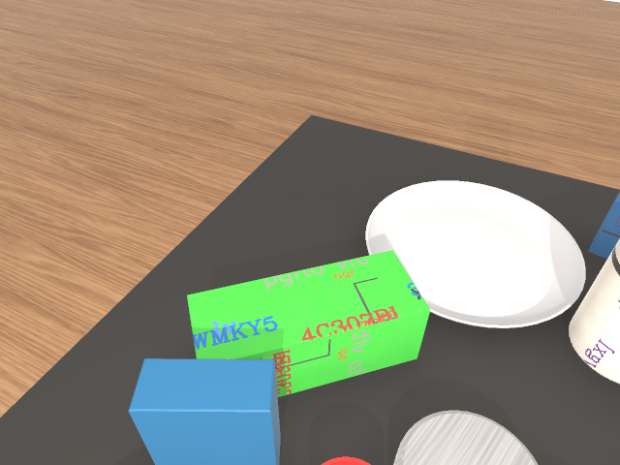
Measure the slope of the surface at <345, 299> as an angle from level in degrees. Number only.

0

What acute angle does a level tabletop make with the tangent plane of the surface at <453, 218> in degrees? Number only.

0

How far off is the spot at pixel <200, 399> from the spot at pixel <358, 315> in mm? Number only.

123

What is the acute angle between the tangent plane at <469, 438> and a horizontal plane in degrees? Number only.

0

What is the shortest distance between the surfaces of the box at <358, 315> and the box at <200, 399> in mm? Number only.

14

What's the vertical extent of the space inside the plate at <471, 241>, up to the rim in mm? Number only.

14

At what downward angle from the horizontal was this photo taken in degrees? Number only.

42

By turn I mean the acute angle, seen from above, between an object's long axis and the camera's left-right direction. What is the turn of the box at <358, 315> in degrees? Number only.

17

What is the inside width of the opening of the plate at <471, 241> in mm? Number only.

190

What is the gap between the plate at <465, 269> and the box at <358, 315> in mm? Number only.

4

